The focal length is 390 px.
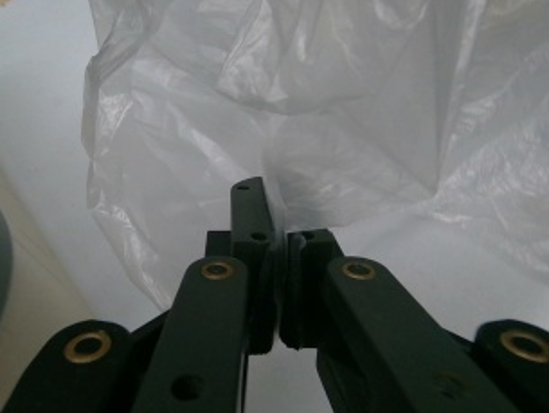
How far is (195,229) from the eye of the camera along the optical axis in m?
0.153

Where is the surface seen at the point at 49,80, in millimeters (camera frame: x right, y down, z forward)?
(-139, -78, 228)

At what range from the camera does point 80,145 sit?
0.197 metres

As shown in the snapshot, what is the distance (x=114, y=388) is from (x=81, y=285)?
118 mm

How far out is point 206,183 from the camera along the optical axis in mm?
161

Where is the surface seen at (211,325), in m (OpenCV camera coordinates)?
(-0.010, 0.018, 0.060)

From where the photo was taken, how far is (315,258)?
8.5 cm

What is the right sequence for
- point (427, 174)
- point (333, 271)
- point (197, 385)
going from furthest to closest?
point (427, 174), point (333, 271), point (197, 385)

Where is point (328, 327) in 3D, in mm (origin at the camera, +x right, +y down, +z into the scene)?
(11, 24, 79)

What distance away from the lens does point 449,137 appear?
0.175 metres

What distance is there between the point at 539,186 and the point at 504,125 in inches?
1.25

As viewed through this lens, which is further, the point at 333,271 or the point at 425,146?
the point at 425,146

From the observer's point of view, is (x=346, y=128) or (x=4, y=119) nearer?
(x=346, y=128)

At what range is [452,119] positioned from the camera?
17.6 centimetres

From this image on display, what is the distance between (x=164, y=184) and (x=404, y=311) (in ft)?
0.395

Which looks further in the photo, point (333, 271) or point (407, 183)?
point (407, 183)

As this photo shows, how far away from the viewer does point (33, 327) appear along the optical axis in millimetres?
79

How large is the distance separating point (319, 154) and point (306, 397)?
0.089 metres

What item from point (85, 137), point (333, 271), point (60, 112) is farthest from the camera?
point (60, 112)

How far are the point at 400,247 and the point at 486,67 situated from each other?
4.14 inches

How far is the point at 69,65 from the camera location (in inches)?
9.23

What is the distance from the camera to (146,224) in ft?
0.515

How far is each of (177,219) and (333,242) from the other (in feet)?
0.288
